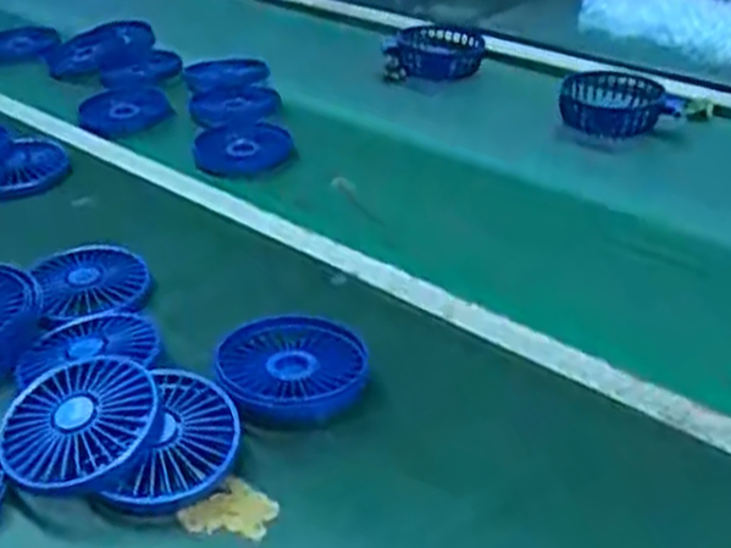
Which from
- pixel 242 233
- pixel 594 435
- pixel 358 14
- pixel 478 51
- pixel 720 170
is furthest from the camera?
pixel 358 14

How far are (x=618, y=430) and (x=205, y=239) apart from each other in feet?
1.017

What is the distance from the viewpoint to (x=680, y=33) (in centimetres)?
105.4

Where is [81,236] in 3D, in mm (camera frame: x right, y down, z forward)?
(-224, -30, 715)

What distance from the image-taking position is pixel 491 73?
972 mm

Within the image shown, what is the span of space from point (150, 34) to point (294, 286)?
59.4 centimetres

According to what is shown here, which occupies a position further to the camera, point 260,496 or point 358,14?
point 358,14

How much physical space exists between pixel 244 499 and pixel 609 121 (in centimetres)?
56.1

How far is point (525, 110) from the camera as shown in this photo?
90.7 cm

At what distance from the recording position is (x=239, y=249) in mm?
652

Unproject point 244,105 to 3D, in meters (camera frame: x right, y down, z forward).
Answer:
(-0.117, -0.163, 0.893)

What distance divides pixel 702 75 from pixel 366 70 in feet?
1.087

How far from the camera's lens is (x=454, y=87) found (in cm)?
96.5

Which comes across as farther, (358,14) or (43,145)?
(358,14)

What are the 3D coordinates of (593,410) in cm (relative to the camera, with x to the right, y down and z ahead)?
(12.6, 7.6, 53.5)

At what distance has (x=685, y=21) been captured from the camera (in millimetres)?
1071

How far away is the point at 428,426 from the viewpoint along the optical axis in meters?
0.532

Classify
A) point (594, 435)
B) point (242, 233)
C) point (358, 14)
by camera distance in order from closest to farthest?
point (594, 435)
point (242, 233)
point (358, 14)

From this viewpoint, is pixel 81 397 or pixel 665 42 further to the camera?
pixel 665 42

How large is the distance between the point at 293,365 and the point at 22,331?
0.171 metres

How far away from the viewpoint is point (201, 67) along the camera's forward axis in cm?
96.9

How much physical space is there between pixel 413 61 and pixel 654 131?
25.5 cm

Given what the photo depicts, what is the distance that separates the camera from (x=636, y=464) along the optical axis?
19.92 inches
